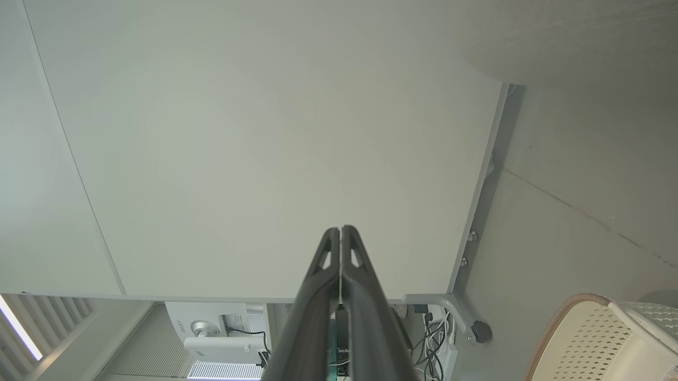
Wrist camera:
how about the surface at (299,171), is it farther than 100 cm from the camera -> no
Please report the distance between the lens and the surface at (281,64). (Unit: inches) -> 22.0 in
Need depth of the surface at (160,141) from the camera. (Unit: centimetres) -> 62.2 cm
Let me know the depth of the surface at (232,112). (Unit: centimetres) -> 59.8 cm
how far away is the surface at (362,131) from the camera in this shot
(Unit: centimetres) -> 61.5 cm
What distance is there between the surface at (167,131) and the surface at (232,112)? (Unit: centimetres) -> 16.6 cm
